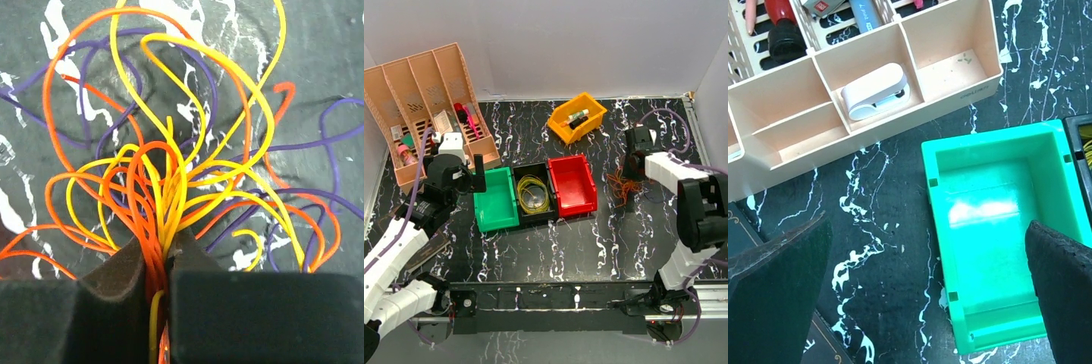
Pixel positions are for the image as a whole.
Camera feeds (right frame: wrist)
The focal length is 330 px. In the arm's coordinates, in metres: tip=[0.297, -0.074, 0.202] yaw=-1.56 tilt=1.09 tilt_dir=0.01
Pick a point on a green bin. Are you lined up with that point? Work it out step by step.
Green bin: pixel (980, 212)
Going straight down, the gripper lands at: (929, 242)
Error right in the image ≈ 0.051 m
Error up in the image ≈ 0.030 m
Image right, in the arm's axes = (cos(yaw), sin(yaw)) = (cos(-1.56), sin(-1.56)) = (0.011, -1.000)
Image up, in the arm's axes = (-sin(yaw), cos(yaw)) = (1.000, 0.011)
Move = error right * image right + error up * image up = 0.051 * (0.011, -1.000) + 0.030 * (1.000, 0.011) = (0.031, -0.051) m
Goal = tip + move = (0.297, -0.074) + (0.031, -0.051) = (0.328, -0.125) m
Distance to move = sqrt(0.031^2 + (-0.051)^2) = 0.060 m
Lined up (within 0.02 m)? 0.060 >= 0.02, so no
